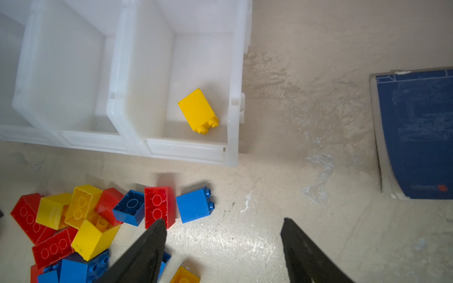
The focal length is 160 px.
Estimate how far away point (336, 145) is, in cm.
19.3
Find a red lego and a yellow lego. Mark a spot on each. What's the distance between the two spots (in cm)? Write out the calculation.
Red lego: pixel (159, 196), depth ≈ 20.4 cm
Yellow lego: pixel (200, 116), depth ≈ 18.7 cm
Difference across the image ≈ 10.8 cm
Depth difference = 20.4 − 18.7 = 1.7 cm
Total distance = √(difference across the image² + depth difference²) = √(10.8² + 1.7²) = 10.9 cm
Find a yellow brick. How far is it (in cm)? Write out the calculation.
Position in the image: (87, 193)
Opposite edges: (70, 202), (94, 210)
Size in the image = √((94 − 70)² + (210 − 202)²) = 25 px
Real size ≈ 3.6 cm
Depth = focal length × real size / size in the image = 160 × 3.6 / 25 = 23.0 cm
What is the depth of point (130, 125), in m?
0.164
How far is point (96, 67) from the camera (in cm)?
24.5
